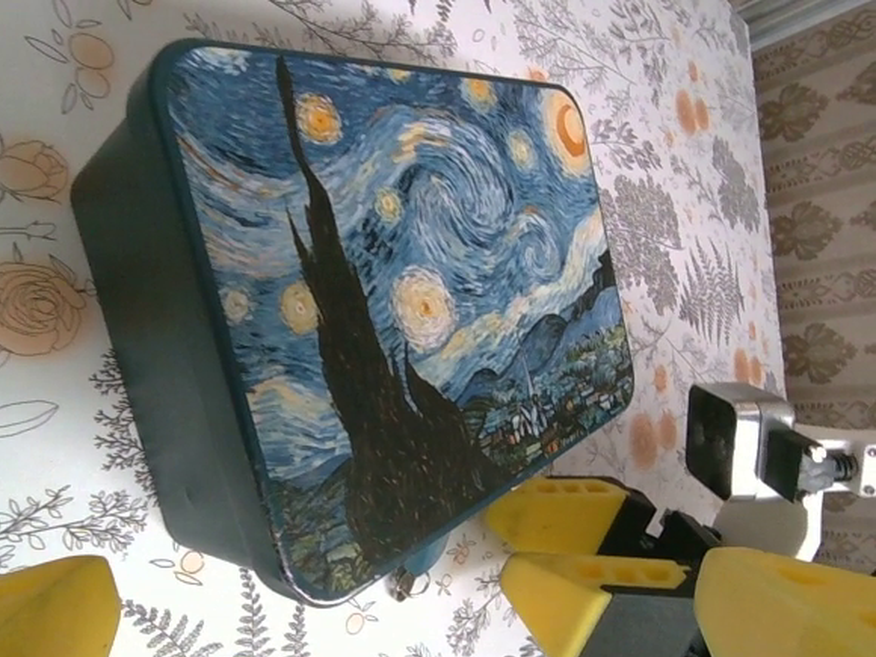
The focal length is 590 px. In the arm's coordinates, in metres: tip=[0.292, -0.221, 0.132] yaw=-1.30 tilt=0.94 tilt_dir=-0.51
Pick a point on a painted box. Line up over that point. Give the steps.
Painted box: pixel (354, 275)
Where the gripper would land: (258, 548)
Error right in the image ≈ 0.021 m
Error up in the image ≈ 0.064 m
Image right, in the arm's axes = (cos(yaw), sin(yaw)) = (cos(-1.30), sin(-1.30)) = (0.267, -0.964)
Image up, in the arm's axes = (-sin(yaw), cos(yaw)) = (0.964, 0.267)
Move = error right × image right + error up × image up = 0.021 × (0.267, -0.964) + 0.064 × (0.964, 0.267) = (0.067, -0.003) m
New position = tip + move = (0.292, -0.221) + (0.067, -0.003) = (0.359, -0.224) m
Length of the move = √(0.067² + (-0.003)²) = 0.067 m
Lined up before the move (within 0.02 m)? 0.067 ≥ 0.02, so no
